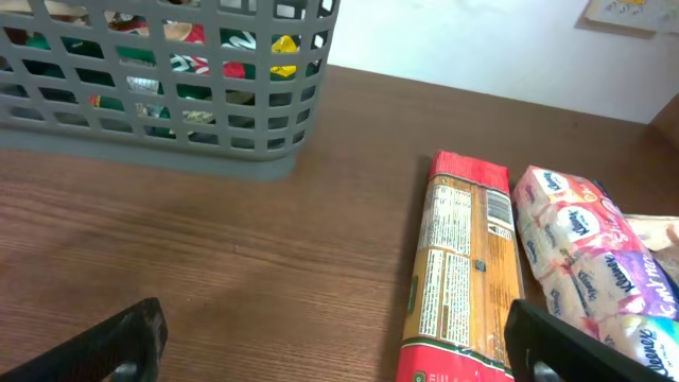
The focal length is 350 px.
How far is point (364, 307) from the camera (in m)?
0.259
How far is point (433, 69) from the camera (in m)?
0.580
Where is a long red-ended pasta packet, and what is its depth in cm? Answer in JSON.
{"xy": [465, 290], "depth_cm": 24.8}
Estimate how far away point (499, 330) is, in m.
0.229
